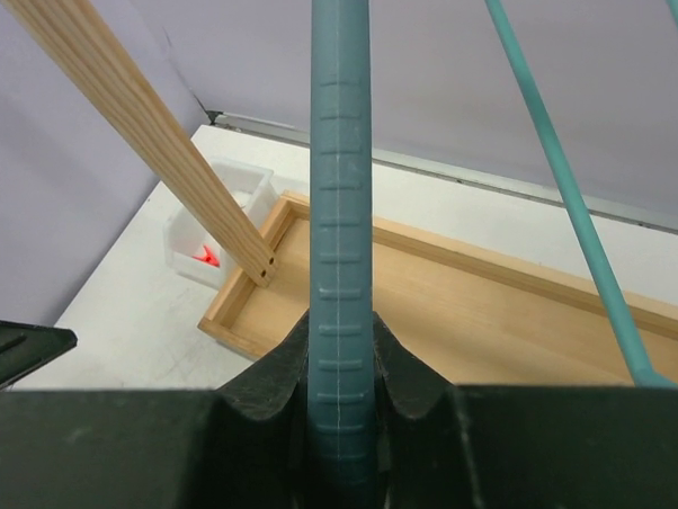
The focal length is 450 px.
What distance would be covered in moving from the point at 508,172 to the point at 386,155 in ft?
0.634

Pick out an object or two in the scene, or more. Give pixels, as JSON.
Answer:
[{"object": "blue-grey hanger", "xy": [342, 189]}]

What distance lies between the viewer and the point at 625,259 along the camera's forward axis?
54.6 cm

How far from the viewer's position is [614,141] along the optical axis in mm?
521

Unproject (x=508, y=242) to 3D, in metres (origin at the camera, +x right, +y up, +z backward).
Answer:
(0.229, 0.016, -0.595)

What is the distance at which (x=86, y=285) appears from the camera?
2.448ft

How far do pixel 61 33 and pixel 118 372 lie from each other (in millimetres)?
487

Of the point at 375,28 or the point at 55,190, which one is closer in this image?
the point at 375,28

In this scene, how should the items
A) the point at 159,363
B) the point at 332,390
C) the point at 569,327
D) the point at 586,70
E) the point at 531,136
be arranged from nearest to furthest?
the point at 332,390, the point at 586,70, the point at 569,327, the point at 531,136, the point at 159,363

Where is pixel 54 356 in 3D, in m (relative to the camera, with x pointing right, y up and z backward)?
(-0.232, -0.083, -0.361)

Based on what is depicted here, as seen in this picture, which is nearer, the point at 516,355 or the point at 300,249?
the point at 516,355

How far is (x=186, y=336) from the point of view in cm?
64.7

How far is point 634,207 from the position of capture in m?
0.579

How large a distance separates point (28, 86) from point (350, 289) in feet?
2.374

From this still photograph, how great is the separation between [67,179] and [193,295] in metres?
0.268

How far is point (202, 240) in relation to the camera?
71.4 cm

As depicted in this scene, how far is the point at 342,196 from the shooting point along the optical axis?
0.069 meters

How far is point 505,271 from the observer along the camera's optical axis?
1.758ft
